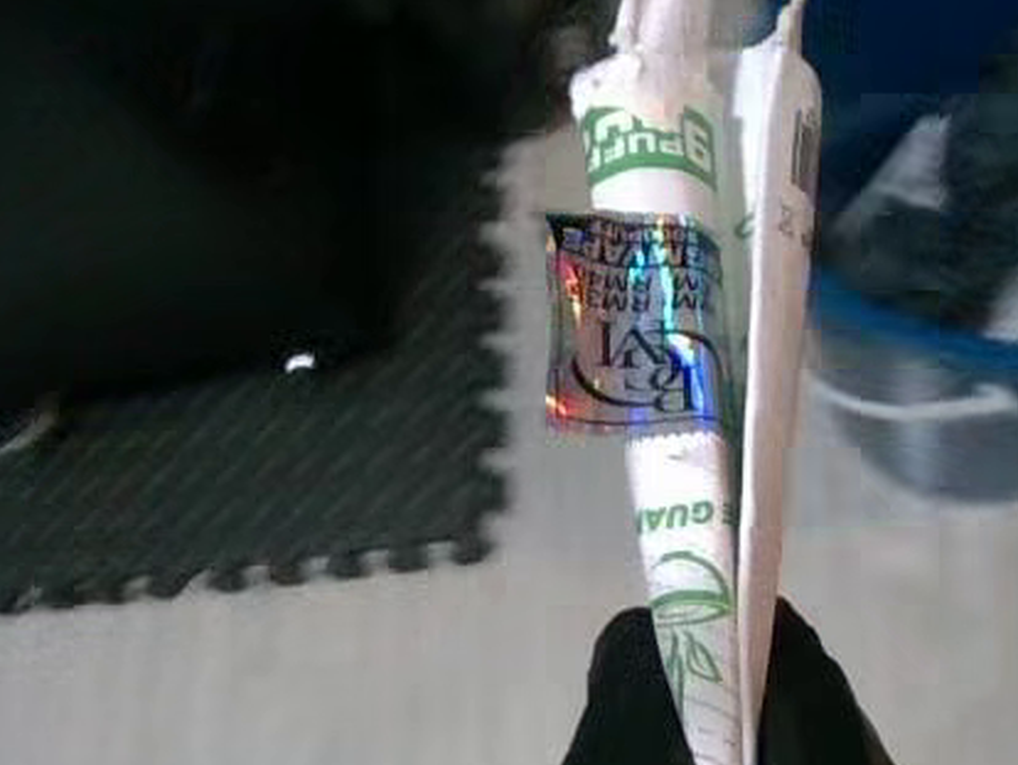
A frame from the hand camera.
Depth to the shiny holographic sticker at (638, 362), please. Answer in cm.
8.8 cm
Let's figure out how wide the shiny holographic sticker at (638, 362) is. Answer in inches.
0.6 in
